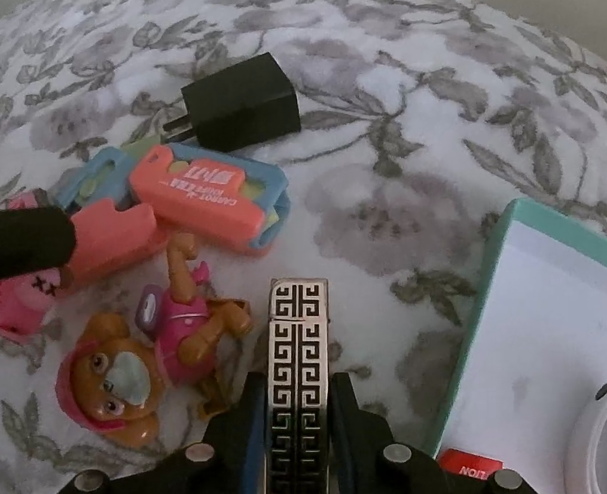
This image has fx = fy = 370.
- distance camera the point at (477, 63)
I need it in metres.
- 0.22 metres.
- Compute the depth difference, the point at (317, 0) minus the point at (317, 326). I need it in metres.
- 0.14 metres.
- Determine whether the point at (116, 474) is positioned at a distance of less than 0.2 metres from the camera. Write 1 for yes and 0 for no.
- 1
